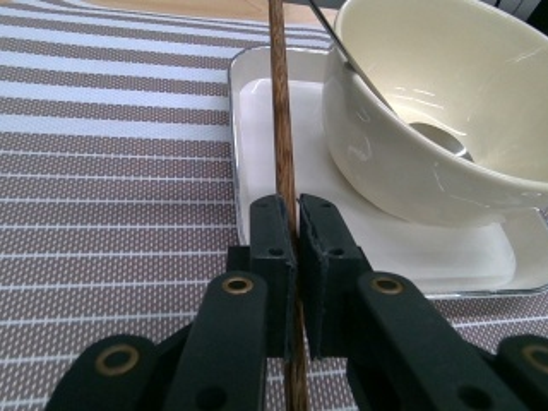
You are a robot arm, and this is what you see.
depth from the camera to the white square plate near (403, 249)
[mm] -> Estimated at 179 millimetres.
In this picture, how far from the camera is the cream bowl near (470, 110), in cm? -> Close to 20.6 centimetres.
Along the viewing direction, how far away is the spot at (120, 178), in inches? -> The spot at (120, 178) sits about 6.5 inches away.
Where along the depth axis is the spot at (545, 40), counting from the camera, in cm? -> The spot at (545, 40) sits about 18.1 centimetres away.
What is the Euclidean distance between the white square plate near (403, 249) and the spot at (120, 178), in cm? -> They're about 13.5 centimetres apart.
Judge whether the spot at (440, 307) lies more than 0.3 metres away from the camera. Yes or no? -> no
